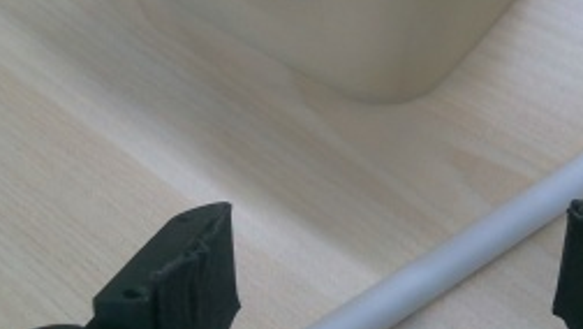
Depth to the spot at (15, 237), please. Report lengths in meters. A rough figure will do. Maybe 0.17 m.
What's the distance between the spot at (15, 237) and the spot at (528, 33) in meters? A rough figure will do. Roughly 0.20 m.
Quick one: the spot at (528, 228) nearer the lens than the spot at (102, 135)? (yes/no) yes
What's the spatial distance between the spot at (202, 223) and the spot at (102, 135) in meters? A rough figure will do. They're about 0.11 m apart.
Which is closest to the camera between the spot at (385, 154) and the spot at (202, 223)? The spot at (202, 223), I think.
